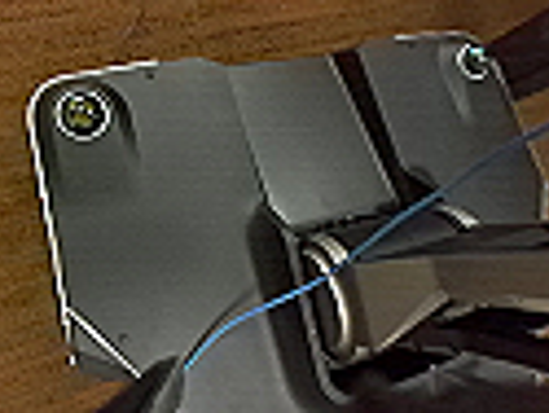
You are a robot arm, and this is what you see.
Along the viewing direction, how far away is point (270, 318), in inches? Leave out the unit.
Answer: 16.1
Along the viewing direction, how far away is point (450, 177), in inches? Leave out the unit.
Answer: 21.4
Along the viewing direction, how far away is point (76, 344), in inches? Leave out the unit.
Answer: 14.3
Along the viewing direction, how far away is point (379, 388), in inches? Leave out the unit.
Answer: 16.2
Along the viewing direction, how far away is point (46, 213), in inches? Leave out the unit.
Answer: 14.6
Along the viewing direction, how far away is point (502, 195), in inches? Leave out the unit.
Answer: 22.2
